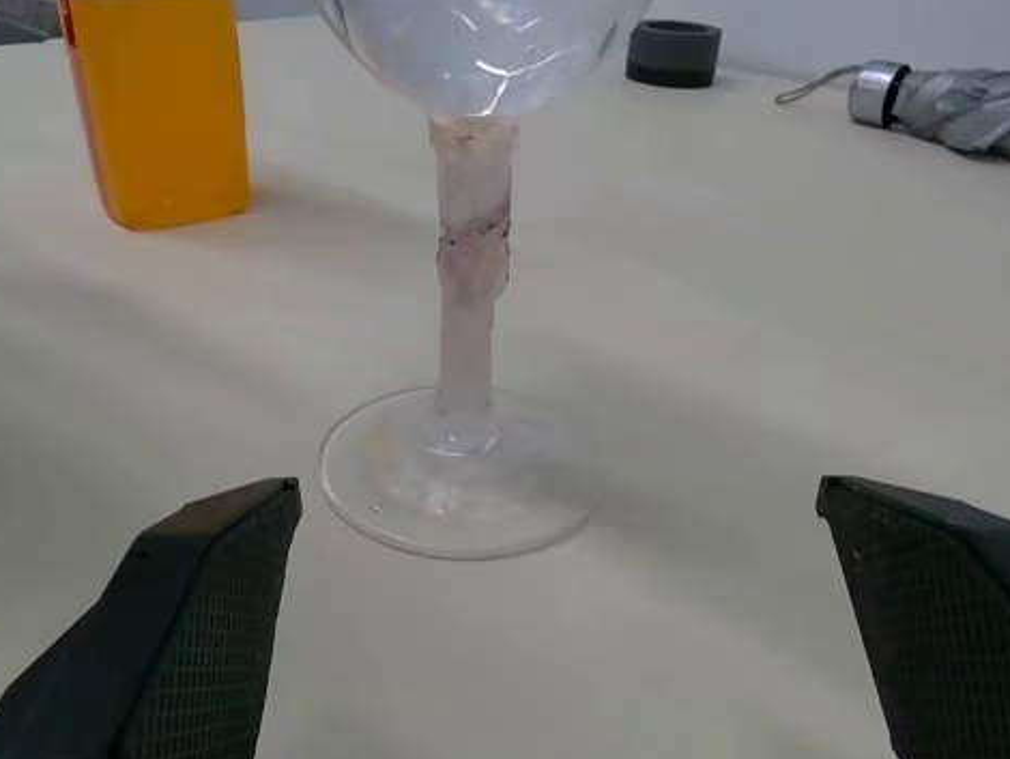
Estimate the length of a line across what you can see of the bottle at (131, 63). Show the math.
True size: about 5.8 cm
Edges: (74, 71), (238, 50)
Apparent size = sqrt((238 - 74)^2 + (71 - 50)^2) = 165 px
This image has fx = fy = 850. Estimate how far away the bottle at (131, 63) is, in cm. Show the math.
Distance = focal length * true size / apparent size = 850 * 5.8 / 165 = 29.9 cm
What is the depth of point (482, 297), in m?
0.177
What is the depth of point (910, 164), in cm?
45.5
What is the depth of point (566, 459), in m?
0.207
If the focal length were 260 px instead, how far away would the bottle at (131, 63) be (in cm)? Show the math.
Distance = focal length * true size / apparent size = 260 * 5.8 / 165 = 9.1 cm
